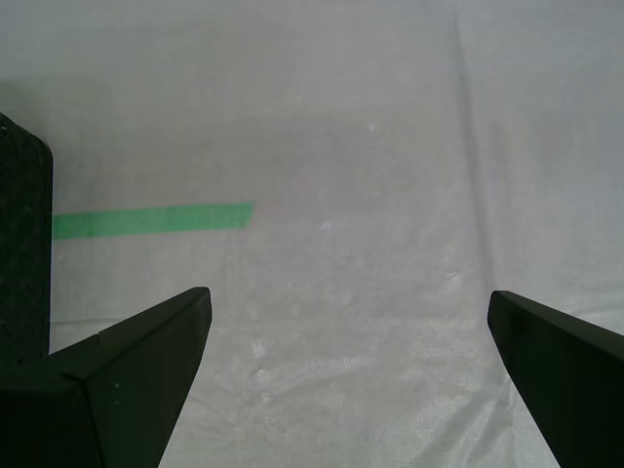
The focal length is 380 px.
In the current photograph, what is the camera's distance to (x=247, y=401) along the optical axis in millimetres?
256

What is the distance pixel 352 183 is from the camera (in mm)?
278

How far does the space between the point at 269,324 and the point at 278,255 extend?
0.158 feet

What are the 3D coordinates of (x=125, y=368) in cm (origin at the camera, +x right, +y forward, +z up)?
(-3.4, 6.6, -2.3)

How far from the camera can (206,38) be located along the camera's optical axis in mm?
293

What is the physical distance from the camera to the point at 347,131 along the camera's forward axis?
0.930 ft

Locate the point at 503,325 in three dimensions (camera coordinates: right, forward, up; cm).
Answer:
(4.9, 9.9, -2.4)

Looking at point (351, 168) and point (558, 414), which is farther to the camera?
point (351, 168)

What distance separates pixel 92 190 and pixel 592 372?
306 millimetres

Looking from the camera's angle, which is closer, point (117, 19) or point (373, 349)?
point (373, 349)

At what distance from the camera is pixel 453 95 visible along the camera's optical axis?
0.289m

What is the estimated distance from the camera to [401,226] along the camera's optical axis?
27.4cm

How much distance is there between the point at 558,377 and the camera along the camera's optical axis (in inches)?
3.14

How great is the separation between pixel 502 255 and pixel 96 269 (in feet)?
0.962

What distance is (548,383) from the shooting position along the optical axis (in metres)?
0.083

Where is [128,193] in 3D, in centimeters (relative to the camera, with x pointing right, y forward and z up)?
(-14.0, 27.6, 3.1)

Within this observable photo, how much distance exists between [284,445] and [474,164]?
0.791ft

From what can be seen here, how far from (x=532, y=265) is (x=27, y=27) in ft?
1.400

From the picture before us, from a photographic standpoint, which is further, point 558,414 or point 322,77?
point 322,77

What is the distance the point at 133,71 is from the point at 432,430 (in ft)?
1.124

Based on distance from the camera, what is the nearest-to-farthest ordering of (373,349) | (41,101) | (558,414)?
(558,414) < (373,349) < (41,101)

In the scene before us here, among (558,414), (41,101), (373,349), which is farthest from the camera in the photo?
(41,101)

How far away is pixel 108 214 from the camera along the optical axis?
27.4 centimetres
